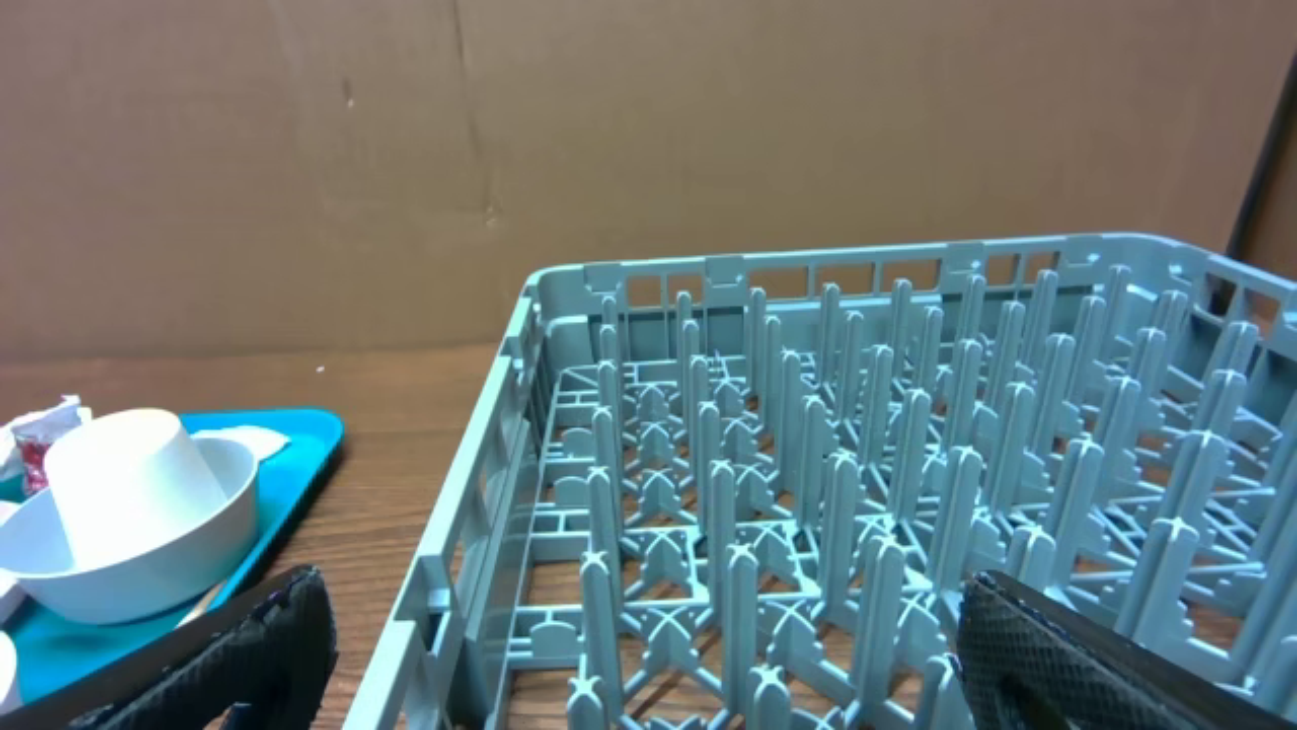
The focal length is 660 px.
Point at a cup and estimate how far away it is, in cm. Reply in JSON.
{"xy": [136, 489], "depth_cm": 32.8}
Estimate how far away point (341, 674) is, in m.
0.31
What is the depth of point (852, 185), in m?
0.58
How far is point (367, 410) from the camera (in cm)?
53.5
